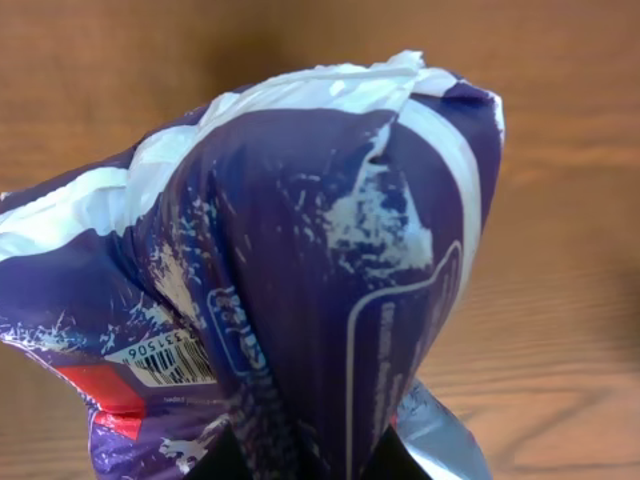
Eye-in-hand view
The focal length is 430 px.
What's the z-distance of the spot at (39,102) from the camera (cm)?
Looking through the camera, the spot at (39,102) is about 29.6cm away.

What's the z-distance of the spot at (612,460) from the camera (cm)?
Looking through the camera, the spot at (612,460) is about 36.7cm away.

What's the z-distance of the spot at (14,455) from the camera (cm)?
Looking through the camera, the spot at (14,455) is about 30.1cm away.

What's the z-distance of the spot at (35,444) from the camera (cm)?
Looking through the camera, the spot at (35,444) is about 30.3cm away.

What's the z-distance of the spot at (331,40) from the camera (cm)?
Looking through the camera, the spot at (331,40) is about 32.3cm away.

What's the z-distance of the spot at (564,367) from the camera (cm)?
Looking through the camera, the spot at (564,367) is about 35.8cm away.

